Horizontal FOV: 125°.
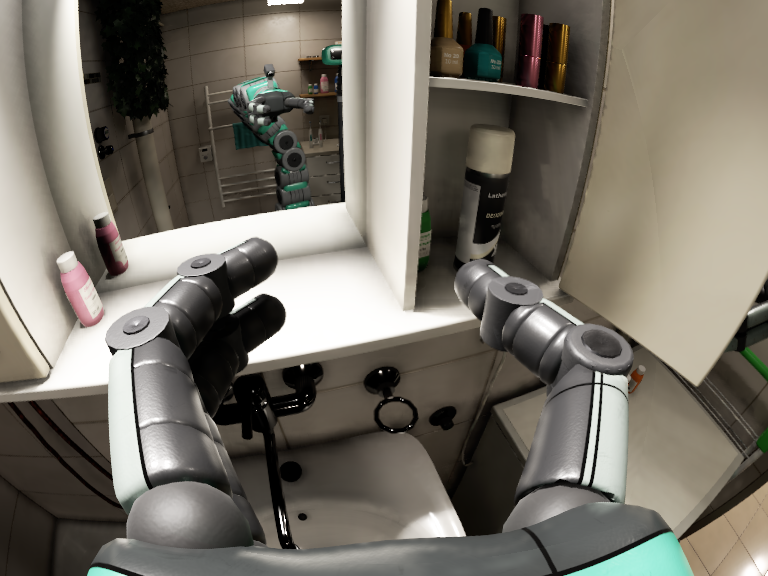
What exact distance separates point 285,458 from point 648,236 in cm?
70.4

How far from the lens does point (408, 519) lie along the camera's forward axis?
1.796ft

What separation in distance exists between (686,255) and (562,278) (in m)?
0.15

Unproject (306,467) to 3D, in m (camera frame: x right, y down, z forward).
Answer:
(-0.154, 0.357, 0.626)

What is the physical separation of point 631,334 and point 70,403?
845 millimetres

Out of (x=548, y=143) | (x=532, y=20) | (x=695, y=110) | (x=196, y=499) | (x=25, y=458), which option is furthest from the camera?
(x=25, y=458)

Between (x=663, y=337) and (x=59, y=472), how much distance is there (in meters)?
1.40

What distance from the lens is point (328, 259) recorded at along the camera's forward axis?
0.42 metres

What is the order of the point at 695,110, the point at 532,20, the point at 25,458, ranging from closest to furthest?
1. the point at 695,110
2. the point at 532,20
3. the point at 25,458

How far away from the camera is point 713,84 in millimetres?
152

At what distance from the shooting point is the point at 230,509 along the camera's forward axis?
0.04m

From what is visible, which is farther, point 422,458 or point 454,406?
point 454,406

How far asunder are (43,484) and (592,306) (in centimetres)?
153.4

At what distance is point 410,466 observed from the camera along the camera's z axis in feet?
2.08

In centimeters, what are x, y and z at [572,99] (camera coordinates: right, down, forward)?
(17.7, -17.7, 26.4)

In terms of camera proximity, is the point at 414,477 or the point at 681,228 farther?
the point at 414,477

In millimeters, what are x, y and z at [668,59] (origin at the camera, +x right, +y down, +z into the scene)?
(233, -187, 176)

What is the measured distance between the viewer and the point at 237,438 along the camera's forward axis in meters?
0.60

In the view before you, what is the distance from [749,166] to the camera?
0.15 metres

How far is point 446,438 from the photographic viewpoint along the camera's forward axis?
2.749 ft

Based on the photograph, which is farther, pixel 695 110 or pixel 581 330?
pixel 695 110

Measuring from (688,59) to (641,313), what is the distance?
0.24 meters

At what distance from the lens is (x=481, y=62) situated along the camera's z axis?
0.793 ft
